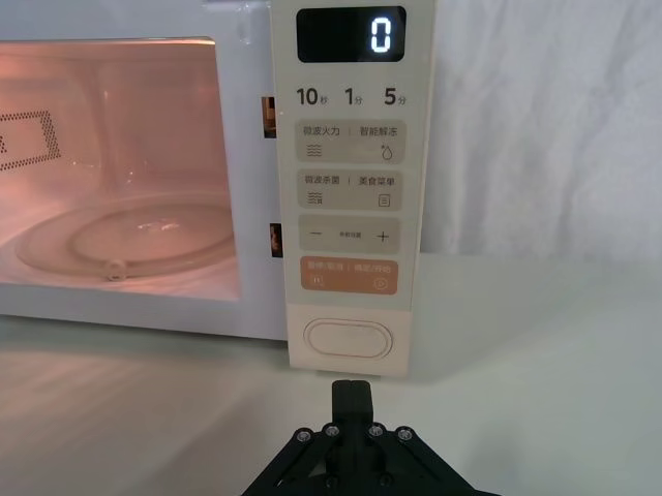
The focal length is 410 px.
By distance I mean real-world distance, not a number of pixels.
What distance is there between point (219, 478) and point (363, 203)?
6.70 inches

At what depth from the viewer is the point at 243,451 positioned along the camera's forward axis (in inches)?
9.27

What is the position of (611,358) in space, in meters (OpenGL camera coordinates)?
(0.219, -0.084, -0.313)

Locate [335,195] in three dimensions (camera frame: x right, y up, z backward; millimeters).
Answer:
(3, 30, -228)

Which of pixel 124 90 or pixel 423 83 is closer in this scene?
pixel 423 83

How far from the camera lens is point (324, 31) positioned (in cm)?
19.5

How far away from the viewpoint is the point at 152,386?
282 millimetres

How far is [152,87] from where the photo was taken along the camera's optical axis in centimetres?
52.2

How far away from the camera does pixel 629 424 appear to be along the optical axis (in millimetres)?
255

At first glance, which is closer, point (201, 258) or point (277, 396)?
point (277, 396)

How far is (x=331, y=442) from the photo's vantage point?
0.134 meters

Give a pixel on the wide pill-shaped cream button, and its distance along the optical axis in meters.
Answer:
(350,341), 0.266 meters

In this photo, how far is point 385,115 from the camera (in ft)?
0.679

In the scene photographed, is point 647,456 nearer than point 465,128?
Yes

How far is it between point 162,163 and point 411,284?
0.453 meters

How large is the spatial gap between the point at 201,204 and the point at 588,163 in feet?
1.589

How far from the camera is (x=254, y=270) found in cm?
25.9
